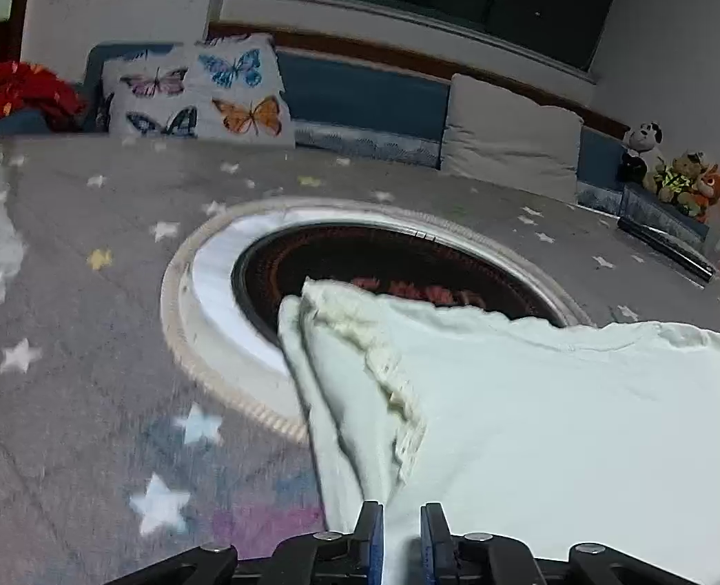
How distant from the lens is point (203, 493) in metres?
0.177

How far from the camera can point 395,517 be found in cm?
16.4

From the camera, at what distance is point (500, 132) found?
74.29 inches

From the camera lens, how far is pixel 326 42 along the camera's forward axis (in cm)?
217.6

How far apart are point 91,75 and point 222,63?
1.692 feet

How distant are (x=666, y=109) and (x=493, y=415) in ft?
8.389

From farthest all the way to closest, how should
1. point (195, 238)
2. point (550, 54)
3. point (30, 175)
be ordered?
point (550, 54) > point (30, 175) > point (195, 238)

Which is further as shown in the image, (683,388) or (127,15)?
(127,15)

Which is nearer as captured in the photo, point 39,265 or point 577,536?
point 577,536

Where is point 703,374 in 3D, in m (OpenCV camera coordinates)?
(0.256, 0.051, 0.320)

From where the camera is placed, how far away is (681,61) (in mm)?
1990

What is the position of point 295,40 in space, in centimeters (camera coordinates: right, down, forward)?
(-30.7, -117.0, 214.8)

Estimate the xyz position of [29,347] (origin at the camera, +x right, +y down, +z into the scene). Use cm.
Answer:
(-17.2, 2.0, 22.6)

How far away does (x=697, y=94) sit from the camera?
1.895 m

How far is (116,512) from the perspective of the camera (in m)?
0.160

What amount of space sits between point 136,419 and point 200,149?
1.427ft

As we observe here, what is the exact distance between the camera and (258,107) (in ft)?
5.272

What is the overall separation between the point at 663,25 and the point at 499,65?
94.7 centimetres

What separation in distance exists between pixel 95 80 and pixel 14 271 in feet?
5.497

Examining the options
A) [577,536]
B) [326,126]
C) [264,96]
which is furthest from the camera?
[326,126]

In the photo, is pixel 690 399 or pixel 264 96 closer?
pixel 690 399

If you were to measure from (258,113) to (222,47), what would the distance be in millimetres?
300

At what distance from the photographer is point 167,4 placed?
169.2 cm
